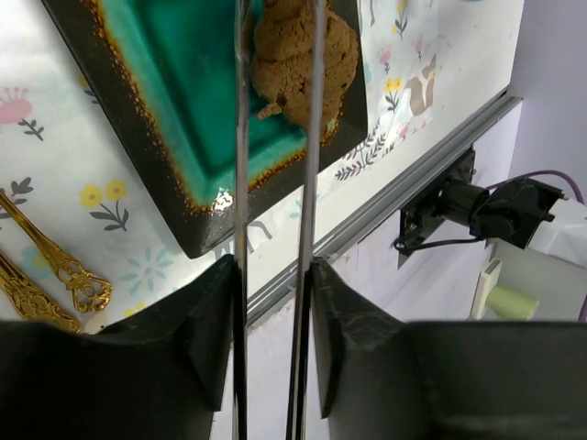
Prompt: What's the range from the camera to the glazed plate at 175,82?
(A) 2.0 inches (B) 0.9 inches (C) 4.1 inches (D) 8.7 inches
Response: D

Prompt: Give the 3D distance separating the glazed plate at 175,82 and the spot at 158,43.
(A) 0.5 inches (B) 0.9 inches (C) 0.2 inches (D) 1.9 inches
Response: B

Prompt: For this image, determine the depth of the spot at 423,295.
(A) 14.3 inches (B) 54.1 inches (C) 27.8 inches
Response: C

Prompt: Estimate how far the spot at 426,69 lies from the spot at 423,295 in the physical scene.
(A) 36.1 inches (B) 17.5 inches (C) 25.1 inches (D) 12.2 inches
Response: B

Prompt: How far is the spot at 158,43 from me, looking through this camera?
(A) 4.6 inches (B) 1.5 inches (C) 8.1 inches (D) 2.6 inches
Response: C

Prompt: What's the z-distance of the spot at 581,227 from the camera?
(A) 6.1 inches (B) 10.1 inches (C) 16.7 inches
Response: C

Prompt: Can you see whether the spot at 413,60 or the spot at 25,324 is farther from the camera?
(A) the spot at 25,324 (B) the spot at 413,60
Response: B

